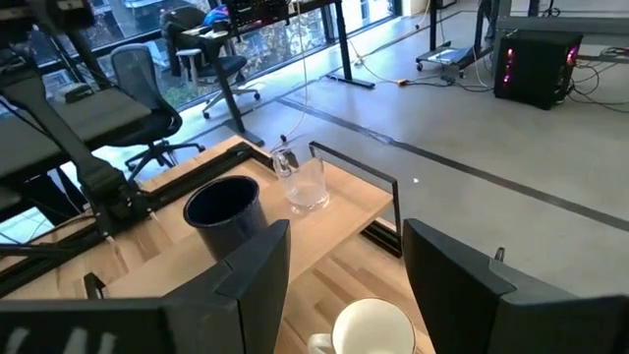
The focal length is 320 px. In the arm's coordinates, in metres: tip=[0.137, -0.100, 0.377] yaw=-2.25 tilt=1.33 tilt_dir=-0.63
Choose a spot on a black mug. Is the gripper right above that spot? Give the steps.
Black mug: pixel (226, 230)
Spot straight below the gripper: below the picture
Error right in the picture ≈ -0.160 m
Error up in the picture ≈ 0.200 m
Picture right, in the arm's axes = (cos(yaw), sin(yaw)) = (cos(-2.25), sin(-2.25)) = (-0.628, -0.778)
Picture up, in the arm's axes = (-sin(yaw), cos(yaw)) = (0.778, -0.628)
Move = error right · picture right + error up · picture up = -0.160 · (-0.628, -0.778) + 0.200 · (0.778, -0.628) = (0.256, -0.001) m
Target = tip + move = (0.137, -0.100) + (0.256, -0.001) = (0.393, -0.101) m
Distance to move = √(0.256² + (-0.001)²) = 0.256 m
Lined up (within 0.02 m)? 0.256 ≥ 0.02, so no
